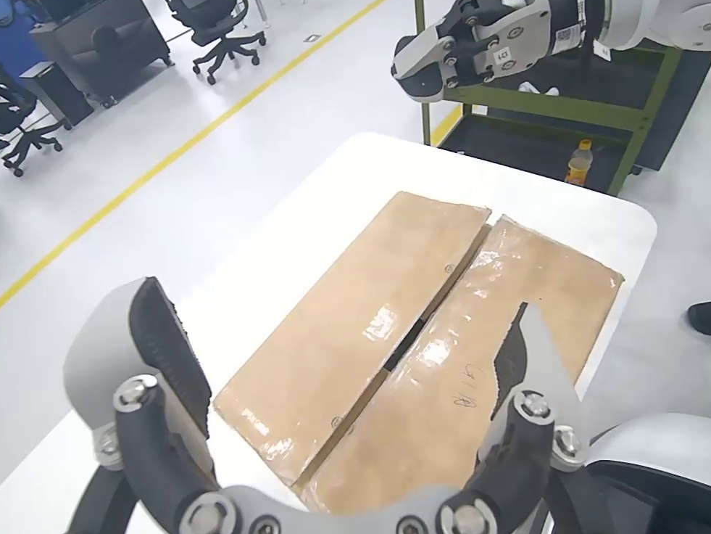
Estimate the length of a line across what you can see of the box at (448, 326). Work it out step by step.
Real size ~ 30.7 cm
Edge pixels: (297, 494), (534, 232)
Size in pixels = sqrt((534 - 297)**2 + (494 - 232)**2) = 353 px
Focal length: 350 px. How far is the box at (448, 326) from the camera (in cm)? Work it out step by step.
Distance = focal length * real size / size in pixels = 350 * 30.7 / 353 = 30.4 cm
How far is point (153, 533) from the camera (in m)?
0.409
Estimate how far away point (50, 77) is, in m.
2.659
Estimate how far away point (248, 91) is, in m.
2.468
